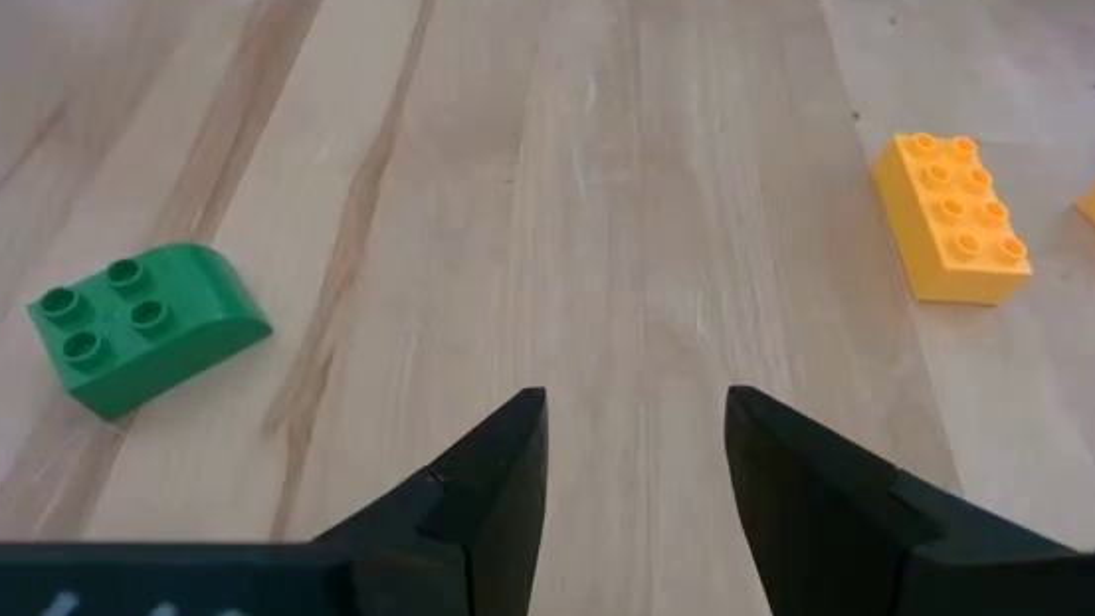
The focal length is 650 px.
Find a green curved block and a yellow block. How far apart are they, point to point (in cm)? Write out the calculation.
Green curved block: pixel (141, 325), depth ≈ 15.2 cm
Yellow block: pixel (963, 252), depth ≈ 19.6 cm
Offset across the image ≈ 22.4 cm
Depth offset = 19.6 − 15.2 = 4.4 cm
Straight-line distance = √(offset across the image² + depth offset²) = √(22.4² + 4.4²) = 22.8 cm
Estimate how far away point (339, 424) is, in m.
0.166
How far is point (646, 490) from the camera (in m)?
0.165
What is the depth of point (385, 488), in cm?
15.8
